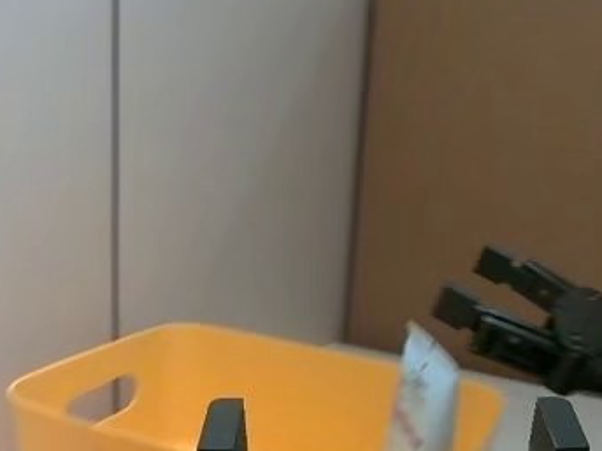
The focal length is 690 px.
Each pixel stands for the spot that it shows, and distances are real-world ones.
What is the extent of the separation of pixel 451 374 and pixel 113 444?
0.650ft

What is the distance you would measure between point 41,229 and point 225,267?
0.768 ft

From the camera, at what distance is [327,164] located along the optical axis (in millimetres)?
867

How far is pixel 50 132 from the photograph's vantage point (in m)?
0.498

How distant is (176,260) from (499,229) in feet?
1.382

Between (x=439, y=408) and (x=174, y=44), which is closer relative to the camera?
(x=439, y=408)

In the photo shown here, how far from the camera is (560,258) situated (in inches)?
32.26

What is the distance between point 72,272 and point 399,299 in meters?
0.504

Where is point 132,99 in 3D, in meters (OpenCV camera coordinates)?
(-0.130, -0.097, 0.565)

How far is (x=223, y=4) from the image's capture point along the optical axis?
2.134ft

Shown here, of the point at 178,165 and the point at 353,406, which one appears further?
the point at 178,165

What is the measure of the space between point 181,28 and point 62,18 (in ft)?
0.417

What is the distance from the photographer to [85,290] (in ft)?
1.774

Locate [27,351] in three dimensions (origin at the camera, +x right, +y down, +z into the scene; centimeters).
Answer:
(-19.2, 9.0, 49.8)

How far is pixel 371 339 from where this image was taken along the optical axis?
950 mm

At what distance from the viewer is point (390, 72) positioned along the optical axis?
2.965 ft

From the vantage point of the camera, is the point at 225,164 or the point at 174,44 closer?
the point at 174,44

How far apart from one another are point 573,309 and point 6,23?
38.0cm

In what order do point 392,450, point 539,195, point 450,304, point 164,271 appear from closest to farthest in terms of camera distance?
point 450,304, point 392,450, point 164,271, point 539,195

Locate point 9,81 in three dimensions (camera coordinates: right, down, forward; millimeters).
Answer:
(-183, -90, 465)

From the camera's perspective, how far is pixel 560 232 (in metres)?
0.817

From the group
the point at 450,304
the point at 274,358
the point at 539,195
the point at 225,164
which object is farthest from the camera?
the point at 539,195

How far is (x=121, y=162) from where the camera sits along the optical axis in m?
0.563
